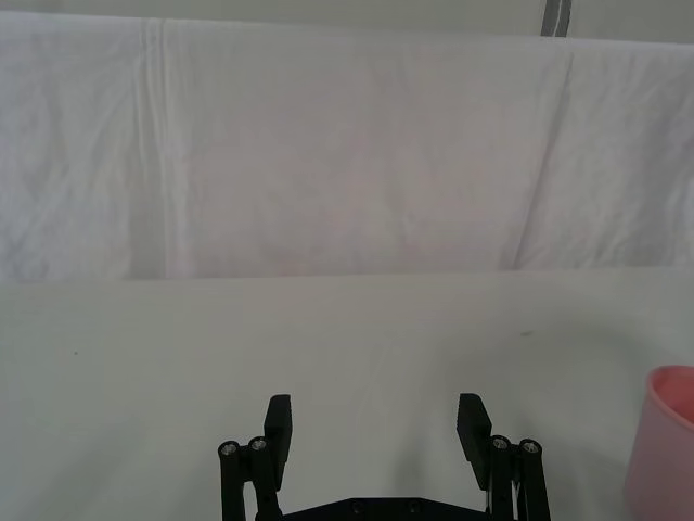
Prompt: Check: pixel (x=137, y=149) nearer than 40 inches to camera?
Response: Yep

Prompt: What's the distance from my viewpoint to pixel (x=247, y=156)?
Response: 21.3 inches

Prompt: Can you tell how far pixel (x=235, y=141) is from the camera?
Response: 20.9 inches

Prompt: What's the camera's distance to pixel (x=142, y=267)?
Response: 23.2 inches

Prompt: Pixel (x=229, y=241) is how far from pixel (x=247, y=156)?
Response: 4.8 inches

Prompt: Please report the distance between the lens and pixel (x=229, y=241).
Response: 23.2 inches

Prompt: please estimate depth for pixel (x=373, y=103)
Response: 20.9 inches

